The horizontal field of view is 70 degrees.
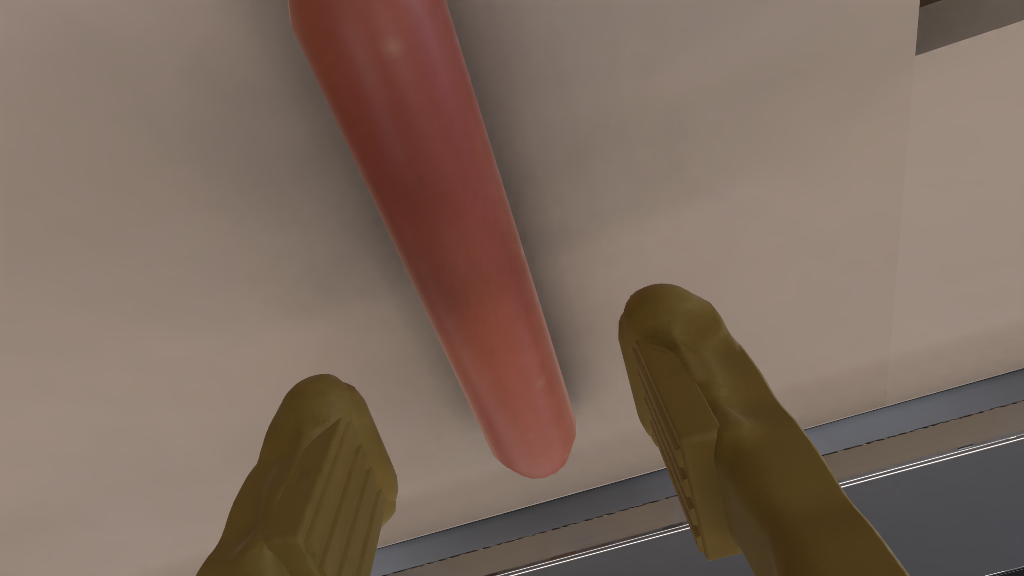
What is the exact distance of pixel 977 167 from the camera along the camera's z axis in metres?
0.175

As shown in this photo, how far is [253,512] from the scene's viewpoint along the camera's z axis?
0.109 m

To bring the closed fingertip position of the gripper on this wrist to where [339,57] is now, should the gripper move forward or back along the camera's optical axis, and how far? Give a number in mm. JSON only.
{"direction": "back", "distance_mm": 22}

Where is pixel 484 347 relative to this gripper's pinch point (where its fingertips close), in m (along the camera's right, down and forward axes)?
(-0.004, -0.008, 0.025)

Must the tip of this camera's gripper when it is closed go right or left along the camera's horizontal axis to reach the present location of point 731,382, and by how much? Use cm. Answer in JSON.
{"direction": "right", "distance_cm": 3.3}

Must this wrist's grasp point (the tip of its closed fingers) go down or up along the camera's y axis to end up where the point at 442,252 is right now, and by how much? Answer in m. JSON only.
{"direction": "up", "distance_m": 0.028}

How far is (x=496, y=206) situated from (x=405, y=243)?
1.9 centimetres

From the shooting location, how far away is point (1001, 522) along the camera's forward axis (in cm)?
23.4

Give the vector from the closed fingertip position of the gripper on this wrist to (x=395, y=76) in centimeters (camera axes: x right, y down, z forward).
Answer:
(-1.7, -5.4, -1.9)

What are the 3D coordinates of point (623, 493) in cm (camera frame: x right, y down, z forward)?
(4.0, 7.4, 26.3)

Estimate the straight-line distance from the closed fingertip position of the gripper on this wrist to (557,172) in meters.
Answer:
0.055

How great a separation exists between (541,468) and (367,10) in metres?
0.126

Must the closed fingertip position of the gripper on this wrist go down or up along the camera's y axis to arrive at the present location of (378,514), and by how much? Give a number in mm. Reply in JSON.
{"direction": "down", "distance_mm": 18}

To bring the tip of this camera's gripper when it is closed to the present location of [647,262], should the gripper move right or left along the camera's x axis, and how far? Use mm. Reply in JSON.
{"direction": "right", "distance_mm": 35}

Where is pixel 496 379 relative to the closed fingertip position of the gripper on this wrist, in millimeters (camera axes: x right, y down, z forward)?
(-2, 0, 33)

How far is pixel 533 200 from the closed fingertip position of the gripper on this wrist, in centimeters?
5.2

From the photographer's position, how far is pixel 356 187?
157mm

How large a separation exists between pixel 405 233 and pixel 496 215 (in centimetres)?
1.8

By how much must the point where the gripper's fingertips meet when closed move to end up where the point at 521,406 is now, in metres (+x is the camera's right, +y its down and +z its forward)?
(0.004, 0.007, 0.041)

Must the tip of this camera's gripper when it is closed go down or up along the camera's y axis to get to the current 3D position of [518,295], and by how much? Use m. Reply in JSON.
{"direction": "up", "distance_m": 0.020}
